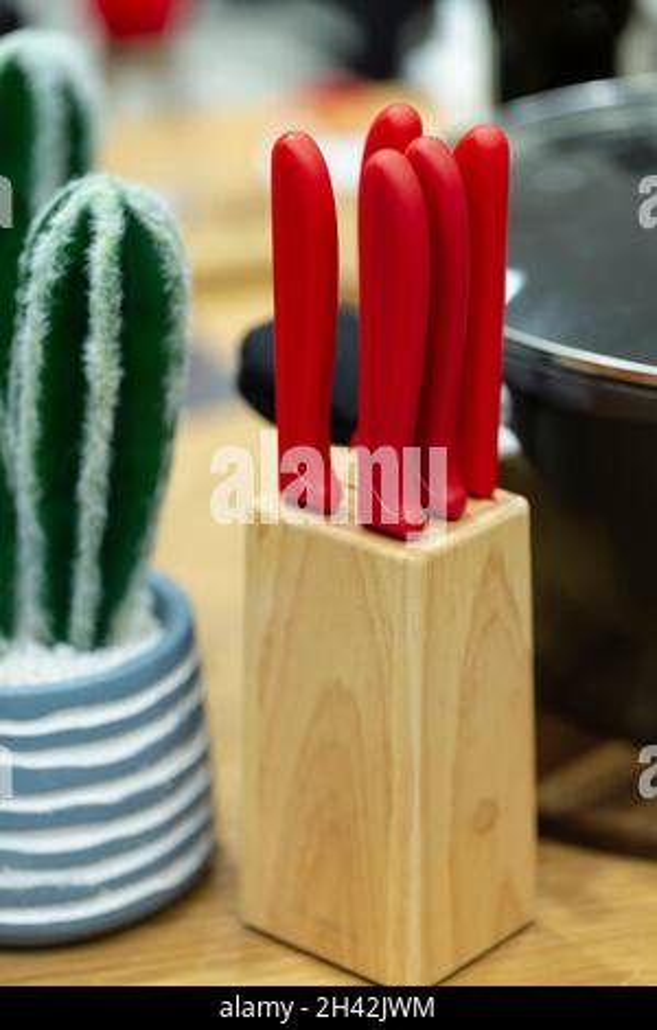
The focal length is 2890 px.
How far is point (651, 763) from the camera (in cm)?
97.0
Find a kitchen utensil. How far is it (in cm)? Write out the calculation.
Pixel: (443, 318)
Edges: (443, 143), (443, 516)
Size in the image = 516 - 143 = 373 px
Physical size ≈ 10.6 cm
Distance = focal length × physical size / size in the image = 2890 × 10.6 / 373 = 82.1 cm
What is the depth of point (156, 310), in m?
0.87
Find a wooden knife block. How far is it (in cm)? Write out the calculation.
Pixel: (390, 744)
Edges: (386, 980), (395, 542)
Size in the image = √((395 - 386)² + (980 - 542)²) = 438 px
Physical size ≈ 13.3 cm
Distance = focal length × physical size / size in the image = 2890 × 13.3 / 438 = 87.8 cm
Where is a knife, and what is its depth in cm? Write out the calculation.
Pixel: (393, 338)
Edges: (393, 154), (393, 535)
Size in the image = 535 - 154 = 381 px
Physical size ≈ 10.8 cm
Distance = focal length × physical size / size in the image = 2890 × 10.8 / 381 = 81.9 cm
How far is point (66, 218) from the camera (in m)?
0.85
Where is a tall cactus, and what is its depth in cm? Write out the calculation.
Pixel: (93, 408)
Edges: (75, 645), (110, 180)
Size in the image = √((110 - 75)² + (645 - 180)²) = 466 px
Physical size ≈ 14.1 cm
Distance = focal length × physical size / size in the image = 2890 × 14.1 / 466 = 87.4 cm
